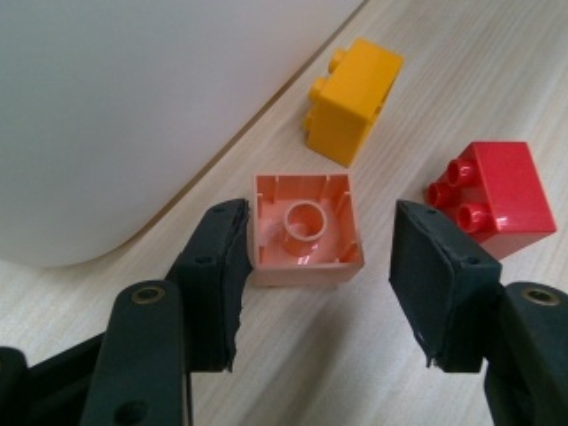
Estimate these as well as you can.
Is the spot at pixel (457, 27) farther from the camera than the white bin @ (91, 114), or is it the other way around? the spot at pixel (457, 27)
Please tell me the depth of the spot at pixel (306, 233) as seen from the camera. 11.8 cm
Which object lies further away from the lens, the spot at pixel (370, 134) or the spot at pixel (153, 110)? the spot at pixel (370, 134)
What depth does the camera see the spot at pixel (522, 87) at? 17.5 cm
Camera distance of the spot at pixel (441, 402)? 11.9 cm
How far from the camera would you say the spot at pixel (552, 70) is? 18.1 cm
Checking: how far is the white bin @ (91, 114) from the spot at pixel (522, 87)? 18.3 cm
